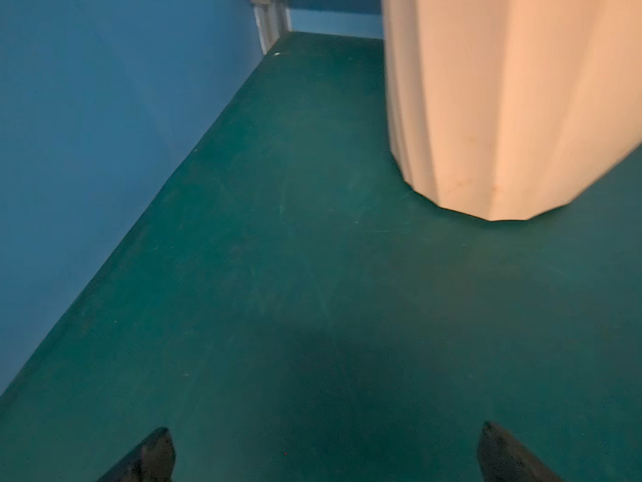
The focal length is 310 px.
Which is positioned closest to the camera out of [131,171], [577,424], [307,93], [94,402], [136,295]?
[577,424]

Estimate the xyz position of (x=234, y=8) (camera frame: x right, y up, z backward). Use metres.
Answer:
(-0.100, 0.254, -0.363)

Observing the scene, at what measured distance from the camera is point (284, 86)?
1.075ft

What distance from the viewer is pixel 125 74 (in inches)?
10.14

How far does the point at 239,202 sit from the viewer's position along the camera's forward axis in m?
0.249

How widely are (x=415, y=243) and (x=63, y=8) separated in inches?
10.97

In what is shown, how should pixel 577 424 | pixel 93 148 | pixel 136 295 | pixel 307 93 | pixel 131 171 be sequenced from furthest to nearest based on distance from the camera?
pixel 307 93, pixel 131 171, pixel 93 148, pixel 136 295, pixel 577 424

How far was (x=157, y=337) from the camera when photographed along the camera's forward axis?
199mm

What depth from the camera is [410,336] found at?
0.182 metres

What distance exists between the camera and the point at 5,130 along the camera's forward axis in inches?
7.50

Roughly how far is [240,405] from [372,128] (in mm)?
230

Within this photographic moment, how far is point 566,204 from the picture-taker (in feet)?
0.710

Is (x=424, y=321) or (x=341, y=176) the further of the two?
(x=341, y=176)

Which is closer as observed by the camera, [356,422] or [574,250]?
[356,422]

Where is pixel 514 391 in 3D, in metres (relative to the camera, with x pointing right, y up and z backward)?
(0.104, -0.076, -0.162)

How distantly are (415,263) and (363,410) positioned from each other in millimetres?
91

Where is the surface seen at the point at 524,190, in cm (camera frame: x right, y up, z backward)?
(12.6, 2.9, -18.8)

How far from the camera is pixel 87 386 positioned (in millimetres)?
188

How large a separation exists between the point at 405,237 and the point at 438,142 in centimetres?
6.4

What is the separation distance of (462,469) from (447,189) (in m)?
0.150

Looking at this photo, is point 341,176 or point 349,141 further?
point 349,141

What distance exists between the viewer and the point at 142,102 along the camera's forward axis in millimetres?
276

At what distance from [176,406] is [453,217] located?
21.2 centimetres
